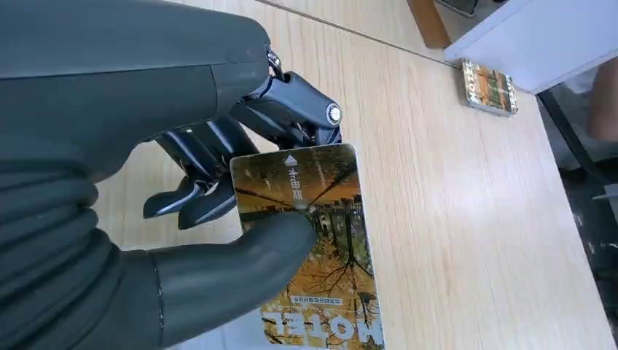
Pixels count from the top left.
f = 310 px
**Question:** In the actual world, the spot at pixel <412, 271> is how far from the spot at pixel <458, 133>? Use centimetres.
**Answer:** 17.6 cm.

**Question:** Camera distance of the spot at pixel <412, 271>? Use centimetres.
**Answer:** 25.4 cm.

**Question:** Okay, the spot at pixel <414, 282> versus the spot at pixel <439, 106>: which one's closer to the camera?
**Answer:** The spot at pixel <414, 282>.

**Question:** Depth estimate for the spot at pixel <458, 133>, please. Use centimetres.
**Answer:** 34.7 cm.

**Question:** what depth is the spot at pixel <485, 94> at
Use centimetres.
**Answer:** 36.9 cm.

